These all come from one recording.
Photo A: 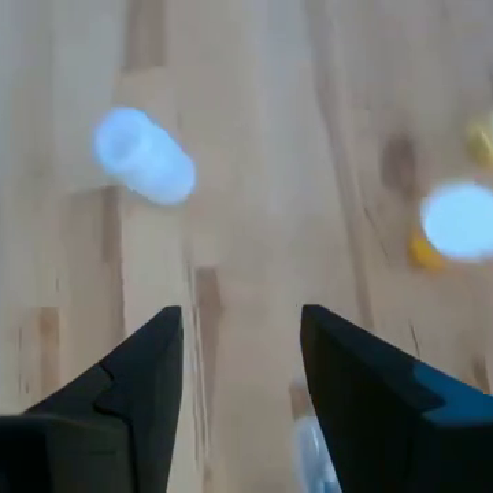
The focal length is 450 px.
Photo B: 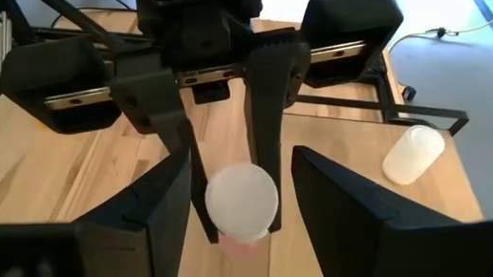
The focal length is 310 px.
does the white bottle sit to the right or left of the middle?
right

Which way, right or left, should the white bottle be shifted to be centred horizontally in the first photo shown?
right

